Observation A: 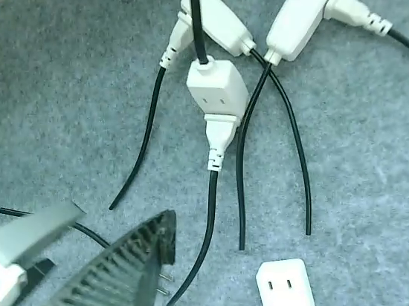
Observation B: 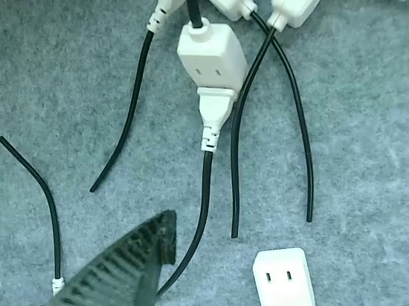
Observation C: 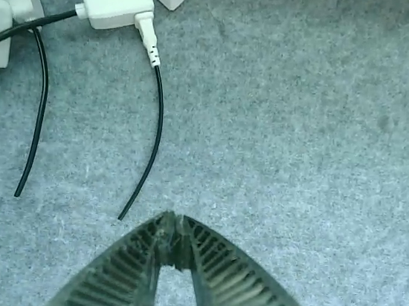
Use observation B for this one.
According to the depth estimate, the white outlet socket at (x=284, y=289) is 19.4 centimetres from the camera.
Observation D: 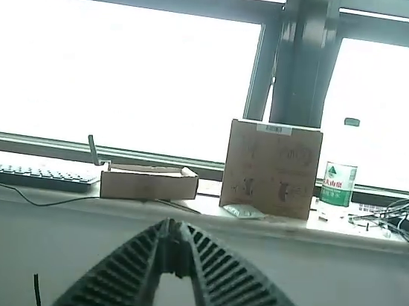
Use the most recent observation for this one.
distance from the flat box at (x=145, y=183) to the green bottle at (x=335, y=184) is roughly 41.3 centimetres
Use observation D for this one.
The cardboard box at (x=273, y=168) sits 64.2 centimetres from the camera.
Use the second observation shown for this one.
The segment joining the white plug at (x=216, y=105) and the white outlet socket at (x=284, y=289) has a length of 11.5 centimetres.
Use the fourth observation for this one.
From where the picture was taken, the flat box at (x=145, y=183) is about 63.4 centimetres away.
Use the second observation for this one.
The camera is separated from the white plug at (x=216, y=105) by 20.1 centimetres.
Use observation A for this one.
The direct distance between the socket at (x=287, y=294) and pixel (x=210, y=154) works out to 10.2 centimetres.
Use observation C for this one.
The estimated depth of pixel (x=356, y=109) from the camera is 29.1 centimetres.
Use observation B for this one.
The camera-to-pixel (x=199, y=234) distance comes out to 20.9 centimetres.
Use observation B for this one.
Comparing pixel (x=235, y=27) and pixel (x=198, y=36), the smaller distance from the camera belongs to pixel (x=198, y=36).
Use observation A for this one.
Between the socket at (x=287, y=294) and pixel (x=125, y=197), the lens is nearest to the socket at (x=287, y=294).
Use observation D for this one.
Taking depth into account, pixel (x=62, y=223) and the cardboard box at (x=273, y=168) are 41.3 centimetres apart.
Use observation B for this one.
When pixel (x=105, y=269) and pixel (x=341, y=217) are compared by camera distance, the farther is pixel (x=341, y=217).
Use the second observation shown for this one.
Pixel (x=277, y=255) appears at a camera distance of 20.1 centimetres.
